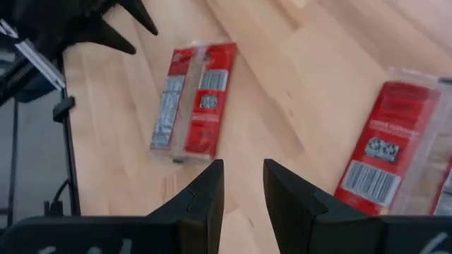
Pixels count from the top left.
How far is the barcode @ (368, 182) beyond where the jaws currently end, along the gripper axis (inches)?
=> 3.0 in
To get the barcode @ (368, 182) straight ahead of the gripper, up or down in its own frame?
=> down
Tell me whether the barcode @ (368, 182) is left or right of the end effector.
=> right
